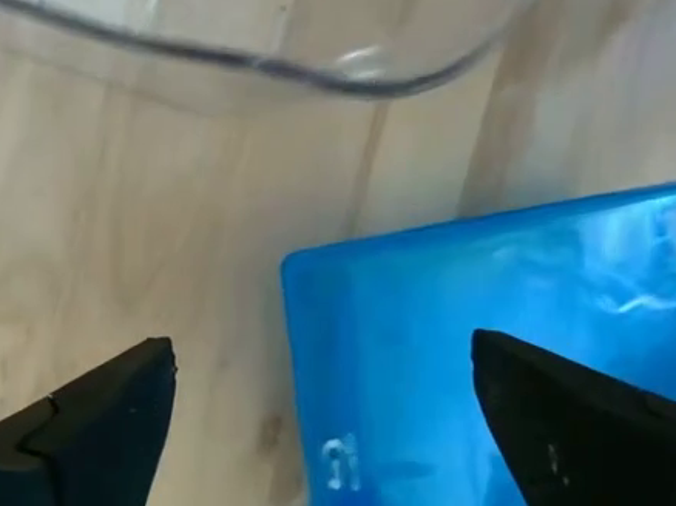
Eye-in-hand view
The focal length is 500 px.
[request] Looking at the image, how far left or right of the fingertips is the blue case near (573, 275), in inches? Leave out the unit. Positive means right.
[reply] +4.0
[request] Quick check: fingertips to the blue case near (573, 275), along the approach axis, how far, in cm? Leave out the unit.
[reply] 7.7
